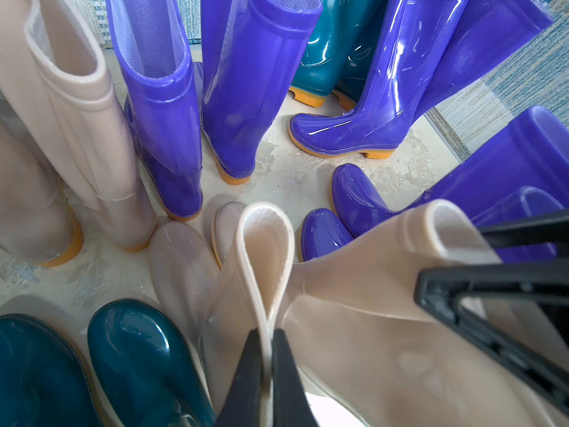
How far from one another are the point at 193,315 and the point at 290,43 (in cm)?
27.7

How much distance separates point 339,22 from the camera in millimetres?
432

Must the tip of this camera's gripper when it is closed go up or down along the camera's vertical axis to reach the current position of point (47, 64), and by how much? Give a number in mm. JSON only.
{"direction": "up", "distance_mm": 112}

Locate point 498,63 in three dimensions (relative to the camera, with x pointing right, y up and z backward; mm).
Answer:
(339, 225, -395)

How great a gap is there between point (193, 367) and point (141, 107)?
0.26 m

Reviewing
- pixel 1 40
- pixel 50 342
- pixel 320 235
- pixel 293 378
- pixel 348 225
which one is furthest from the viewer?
pixel 348 225

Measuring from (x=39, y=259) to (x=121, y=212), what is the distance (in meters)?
0.13

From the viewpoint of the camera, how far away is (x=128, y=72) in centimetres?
11.6

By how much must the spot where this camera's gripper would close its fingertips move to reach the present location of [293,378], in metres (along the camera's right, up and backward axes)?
(0.008, 0.002, 0.024)

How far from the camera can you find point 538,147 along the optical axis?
20.8 cm

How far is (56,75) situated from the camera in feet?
0.33

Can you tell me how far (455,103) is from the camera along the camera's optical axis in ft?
2.23

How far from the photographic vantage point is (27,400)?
19.3 cm

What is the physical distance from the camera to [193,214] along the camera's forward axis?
0.35 meters

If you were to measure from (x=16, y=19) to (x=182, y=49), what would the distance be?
0.385 feet

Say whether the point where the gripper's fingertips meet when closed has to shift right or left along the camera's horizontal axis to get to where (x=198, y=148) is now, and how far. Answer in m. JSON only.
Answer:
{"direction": "left", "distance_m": 0.073}

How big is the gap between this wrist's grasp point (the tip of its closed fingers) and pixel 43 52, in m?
0.16

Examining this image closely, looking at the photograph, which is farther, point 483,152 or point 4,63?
point 483,152

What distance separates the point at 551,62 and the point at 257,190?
0.64m

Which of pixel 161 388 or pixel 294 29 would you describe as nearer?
pixel 294 29

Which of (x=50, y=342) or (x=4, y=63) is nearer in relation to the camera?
(x=4, y=63)

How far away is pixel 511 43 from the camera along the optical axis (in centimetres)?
37.0

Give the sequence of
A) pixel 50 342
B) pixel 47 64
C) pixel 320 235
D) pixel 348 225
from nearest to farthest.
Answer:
pixel 47 64 < pixel 50 342 < pixel 320 235 < pixel 348 225

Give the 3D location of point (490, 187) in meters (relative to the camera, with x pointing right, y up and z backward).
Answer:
(0.195, 0.023, -0.238)

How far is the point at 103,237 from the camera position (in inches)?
12.58

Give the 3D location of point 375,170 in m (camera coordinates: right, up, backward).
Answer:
(0.190, 0.086, -0.519)

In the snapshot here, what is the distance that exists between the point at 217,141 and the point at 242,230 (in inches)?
10.85
